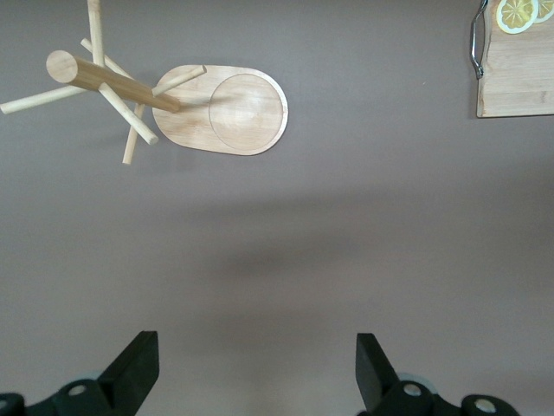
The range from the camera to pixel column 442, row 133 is 55.3 centimetres.
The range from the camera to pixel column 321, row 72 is 53.0 centimetres.
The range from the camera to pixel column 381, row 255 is 59.6 centimetres.
